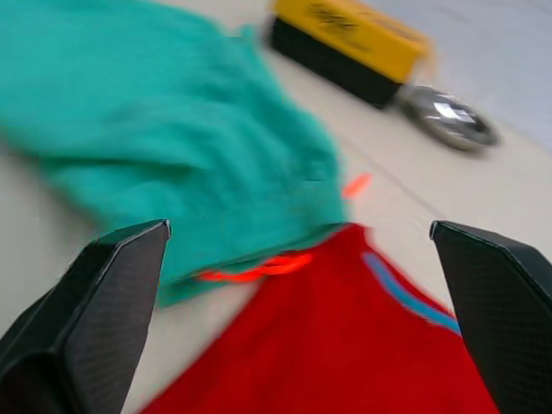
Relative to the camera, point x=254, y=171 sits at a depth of 23 cm.
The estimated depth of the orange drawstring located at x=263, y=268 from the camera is 22 cm.
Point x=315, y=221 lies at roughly 21 cm from the camera.
